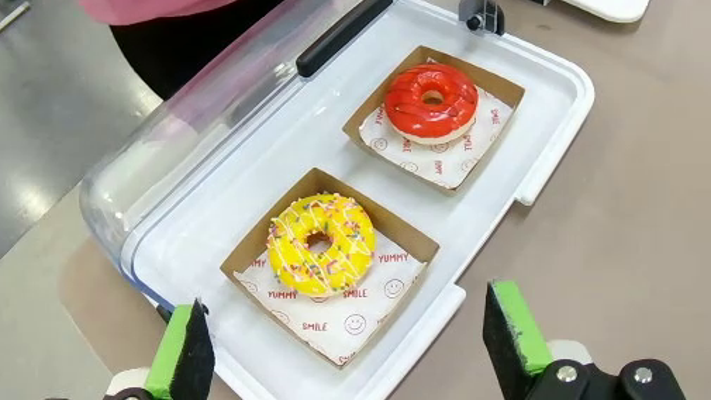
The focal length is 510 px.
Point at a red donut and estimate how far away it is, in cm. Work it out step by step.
Position in the image: (431, 99)
Opposite edges: (385, 104), (476, 104)
Size in the image = 476 - 385 = 91 px
Actual size ~ 9.0 cm
Depth = focal length * actual size / size in the image = 510 * 9.0 / 91 = 50.4 cm
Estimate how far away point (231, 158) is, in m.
0.53
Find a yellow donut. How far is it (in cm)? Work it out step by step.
Position in the image: (334, 271)
Opposite edges: (271, 262), (373, 228)
Size in the image = sqrt((373 - 271)**2 + (262 - 228)**2) = 108 px
Actual size ~ 9.1 cm
Depth = focal length * actual size / size in the image = 510 * 9.1 / 108 = 43.0 cm
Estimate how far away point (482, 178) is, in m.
0.47
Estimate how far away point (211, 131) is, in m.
0.32
